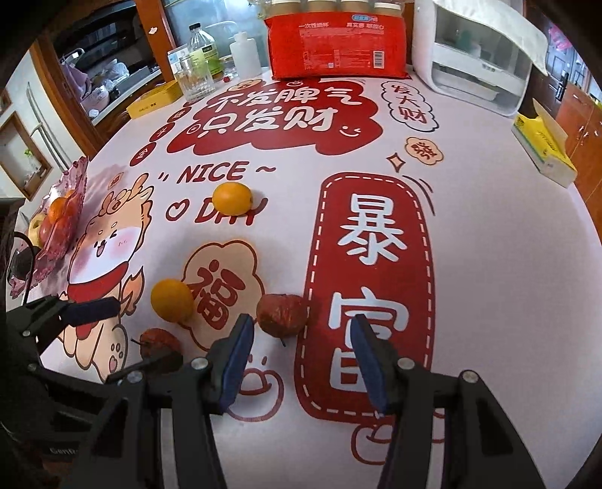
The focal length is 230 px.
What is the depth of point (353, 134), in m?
0.245
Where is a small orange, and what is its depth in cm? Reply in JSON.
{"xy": [233, 197], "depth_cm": 18.0}
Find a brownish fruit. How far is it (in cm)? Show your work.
Pixel: (281, 313)
Edges: (256, 316), (307, 316)
Apparent size = 307 - 256 = 51 px
Physical size ~ 3.2 cm
Depth = focal length * physical size / apparent size = 230 * 3.2 / 51 = 14.4 cm
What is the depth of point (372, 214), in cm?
18.6
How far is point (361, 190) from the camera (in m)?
0.199
